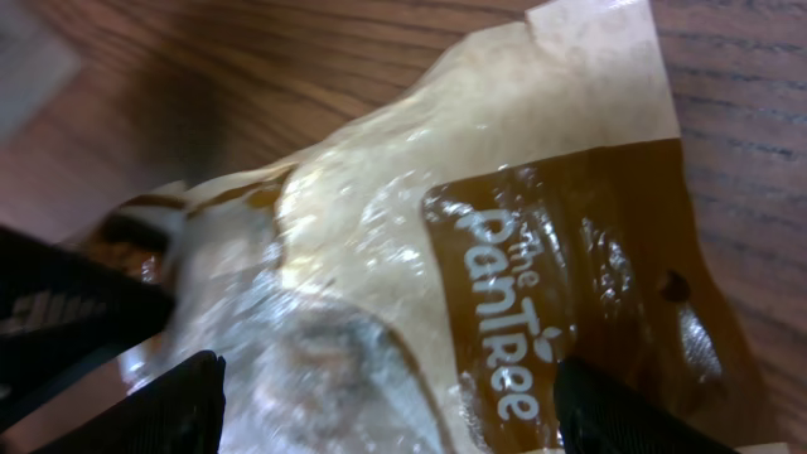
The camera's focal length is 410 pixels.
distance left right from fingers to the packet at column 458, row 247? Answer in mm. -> Right by 16 millimeters
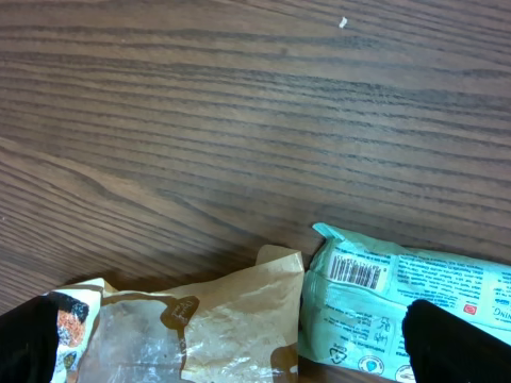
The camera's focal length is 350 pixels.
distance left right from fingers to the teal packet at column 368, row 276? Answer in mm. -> Right by 67 millimeters
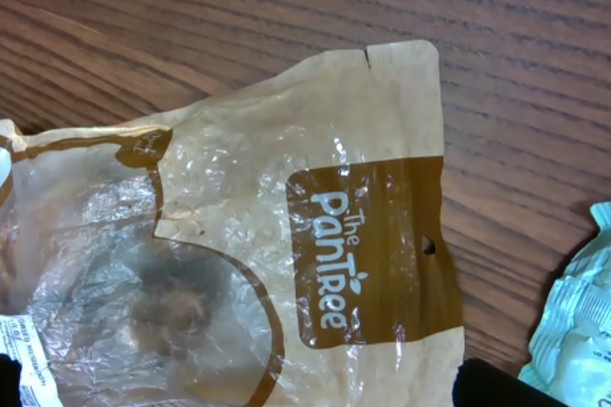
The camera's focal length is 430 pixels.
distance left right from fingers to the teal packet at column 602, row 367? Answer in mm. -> Right by 123 millimeters
